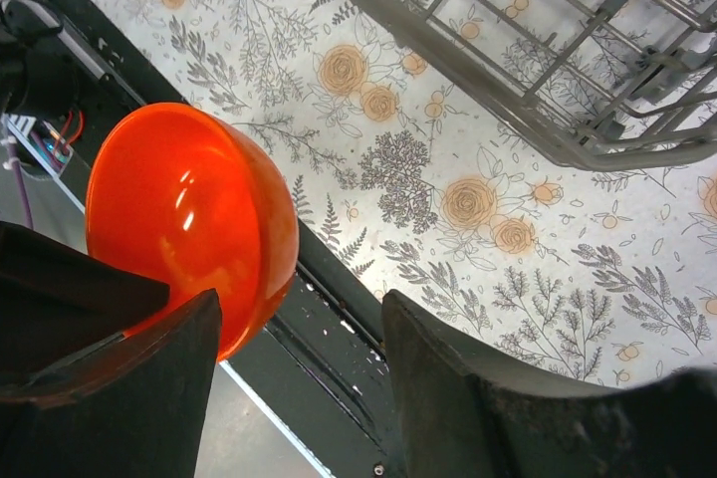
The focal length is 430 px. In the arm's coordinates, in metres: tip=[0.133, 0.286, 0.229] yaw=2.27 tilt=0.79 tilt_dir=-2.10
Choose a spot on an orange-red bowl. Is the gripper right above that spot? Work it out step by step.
Orange-red bowl: at (193, 221)
Where the gripper would land: (388, 228)
Gap right in the picture: about -0.075 m
Gap up in the picture: about 0.020 m
Picture right, in the arm's axes = (cos(yaw), sin(yaw)) = (cos(2.27), sin(2.27)) = (-0.644, 0.765)
Picture up, in the arm's axes = (-sin(yaw), cos(yaw)) = (-0.765, -0.644)
Move = gap right * picture right + gap up * picture up = -0.075 * (-0.644, 0.765) + 0.020 * (-0.765, -0.644) = (0.033, -0.070) m
Target = tip + move = (0.133, 0.286) + (0.033, -0.070) = (0.166, 0.216) m
Distance to move = sqrt(0.033^2 + (-0.070)^2) = 0.077 m
Lined up (within 0.02 m)? 0.077 >= 0.02, so no
